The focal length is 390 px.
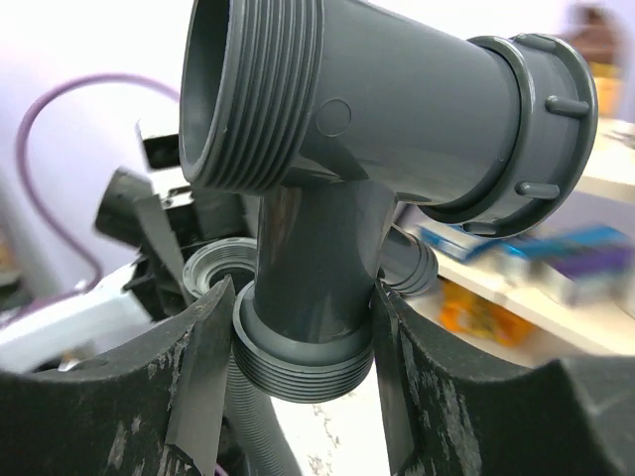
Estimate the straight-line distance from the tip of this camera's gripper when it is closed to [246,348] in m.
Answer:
0.032

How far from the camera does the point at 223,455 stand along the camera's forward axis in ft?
1.946

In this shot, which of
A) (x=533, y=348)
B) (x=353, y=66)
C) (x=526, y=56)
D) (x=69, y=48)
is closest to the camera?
(x=353, y=66)

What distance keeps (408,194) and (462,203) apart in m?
0.021

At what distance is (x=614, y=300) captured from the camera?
1.756 feet

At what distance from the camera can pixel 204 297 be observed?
0.412 feet

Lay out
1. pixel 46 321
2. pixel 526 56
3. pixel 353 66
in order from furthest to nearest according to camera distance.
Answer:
pixel 46 321
pixel 526 56
pixel 353 66

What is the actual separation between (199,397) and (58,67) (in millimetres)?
691

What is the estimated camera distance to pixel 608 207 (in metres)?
0.608

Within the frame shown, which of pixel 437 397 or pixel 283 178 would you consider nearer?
pixel 437 397

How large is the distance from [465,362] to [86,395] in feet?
0.209

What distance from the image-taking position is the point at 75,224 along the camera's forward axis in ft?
2.239

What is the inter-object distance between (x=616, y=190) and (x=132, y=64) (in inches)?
27.33

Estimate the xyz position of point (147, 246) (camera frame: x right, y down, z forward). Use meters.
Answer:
(-0.138, 0.005, 0.309)

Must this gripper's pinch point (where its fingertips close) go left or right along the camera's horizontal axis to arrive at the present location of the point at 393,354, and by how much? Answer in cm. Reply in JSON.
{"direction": "right", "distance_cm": 2.6}

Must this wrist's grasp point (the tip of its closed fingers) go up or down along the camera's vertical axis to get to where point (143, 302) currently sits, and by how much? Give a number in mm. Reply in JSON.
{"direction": "down", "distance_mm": 51}

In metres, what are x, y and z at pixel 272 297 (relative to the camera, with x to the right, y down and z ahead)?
(-0.015, 0.018, 0.124)

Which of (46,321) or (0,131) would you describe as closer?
(46,321)

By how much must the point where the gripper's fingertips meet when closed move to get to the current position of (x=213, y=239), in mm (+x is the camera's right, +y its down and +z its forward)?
(-89, -20, 197)

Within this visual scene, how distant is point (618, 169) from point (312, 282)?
0.463 meters

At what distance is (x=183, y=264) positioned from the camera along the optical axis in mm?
303

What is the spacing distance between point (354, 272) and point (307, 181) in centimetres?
3.4

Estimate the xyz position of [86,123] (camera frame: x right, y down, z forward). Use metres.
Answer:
(-0.377, -0.189, 0.623)

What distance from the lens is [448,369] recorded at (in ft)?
0.221

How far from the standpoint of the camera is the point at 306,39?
0.076 m

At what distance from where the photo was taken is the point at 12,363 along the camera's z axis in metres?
0.443

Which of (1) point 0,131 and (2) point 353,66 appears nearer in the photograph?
(2) point 353,66
